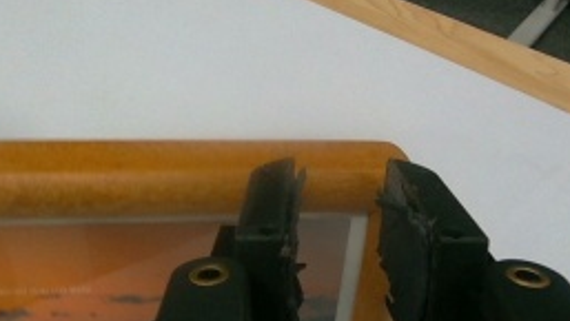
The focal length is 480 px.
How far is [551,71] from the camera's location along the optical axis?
37.9 cm

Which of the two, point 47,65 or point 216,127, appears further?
point 47,65

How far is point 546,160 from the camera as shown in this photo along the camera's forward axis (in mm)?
289

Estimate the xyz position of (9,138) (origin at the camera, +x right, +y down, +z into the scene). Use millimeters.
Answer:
(-170, -14, 300)

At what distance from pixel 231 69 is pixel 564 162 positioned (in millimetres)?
224

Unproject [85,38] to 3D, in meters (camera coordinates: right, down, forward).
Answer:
(-0.151, -0.092, 0.370)

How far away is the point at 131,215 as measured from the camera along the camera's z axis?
0.373 feet

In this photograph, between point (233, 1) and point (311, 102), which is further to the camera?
point (233, 1)

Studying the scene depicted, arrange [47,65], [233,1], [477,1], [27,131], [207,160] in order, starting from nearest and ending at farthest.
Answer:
[207,160] < [27,131] < [47,65] < [233,1] < [477,1]

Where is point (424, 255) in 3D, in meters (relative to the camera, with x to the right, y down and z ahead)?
(0.023, 0.015, 0.077)

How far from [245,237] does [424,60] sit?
312mm

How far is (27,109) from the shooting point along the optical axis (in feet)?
1.040

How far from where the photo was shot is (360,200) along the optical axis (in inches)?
4.88

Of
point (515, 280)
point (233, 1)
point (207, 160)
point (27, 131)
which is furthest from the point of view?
point (233, 1)

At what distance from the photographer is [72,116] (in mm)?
314

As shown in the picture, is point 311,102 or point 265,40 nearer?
point 311,102

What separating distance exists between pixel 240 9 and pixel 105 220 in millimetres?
316

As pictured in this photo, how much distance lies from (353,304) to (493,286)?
0.085 metres

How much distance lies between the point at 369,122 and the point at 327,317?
0.586 feet

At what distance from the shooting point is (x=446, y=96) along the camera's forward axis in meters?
0.328

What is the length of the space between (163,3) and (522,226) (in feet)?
1.047

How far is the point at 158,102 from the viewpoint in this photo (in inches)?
12.71

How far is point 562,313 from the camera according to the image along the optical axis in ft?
0.204
